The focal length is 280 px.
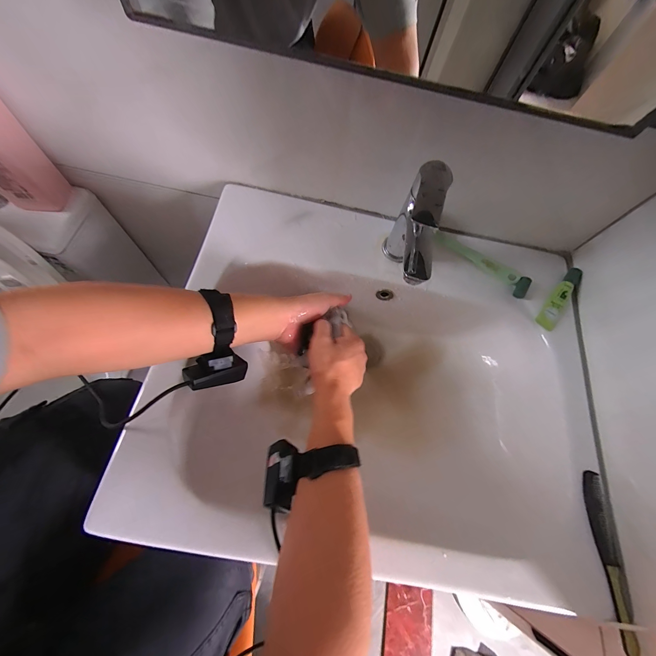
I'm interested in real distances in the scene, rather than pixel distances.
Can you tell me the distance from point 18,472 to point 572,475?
2.265 ft

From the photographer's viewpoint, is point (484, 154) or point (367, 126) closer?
point (367, 126)

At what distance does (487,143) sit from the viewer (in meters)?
0.467

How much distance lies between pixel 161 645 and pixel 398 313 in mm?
508

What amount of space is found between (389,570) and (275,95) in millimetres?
534

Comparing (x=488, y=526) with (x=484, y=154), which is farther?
(x=484, y=154)

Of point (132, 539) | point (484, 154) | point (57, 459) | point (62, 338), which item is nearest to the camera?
point (62, 338)

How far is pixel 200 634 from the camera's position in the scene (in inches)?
11.41

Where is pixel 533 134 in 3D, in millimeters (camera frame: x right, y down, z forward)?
(320, -302, 443)

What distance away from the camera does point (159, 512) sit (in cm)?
31.2

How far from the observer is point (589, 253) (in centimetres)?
46.0

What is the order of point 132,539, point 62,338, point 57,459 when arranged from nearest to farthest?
point 62,338 < point 132,539 < point 57,459

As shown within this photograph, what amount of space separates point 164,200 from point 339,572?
2.078 feet

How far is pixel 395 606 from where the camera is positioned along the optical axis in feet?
3.055

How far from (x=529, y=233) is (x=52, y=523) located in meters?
0.824

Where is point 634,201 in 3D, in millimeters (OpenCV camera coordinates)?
(436, -180, 405)

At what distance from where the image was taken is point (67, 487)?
357 millimetres

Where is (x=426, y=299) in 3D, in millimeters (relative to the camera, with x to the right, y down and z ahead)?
(166, -47, 478)

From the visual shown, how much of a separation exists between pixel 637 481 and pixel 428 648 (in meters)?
0.994

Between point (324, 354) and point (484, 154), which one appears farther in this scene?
point (484, 154)

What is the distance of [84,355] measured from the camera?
0.244 m

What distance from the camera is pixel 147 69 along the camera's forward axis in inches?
13.24

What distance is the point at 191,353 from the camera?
319 mm
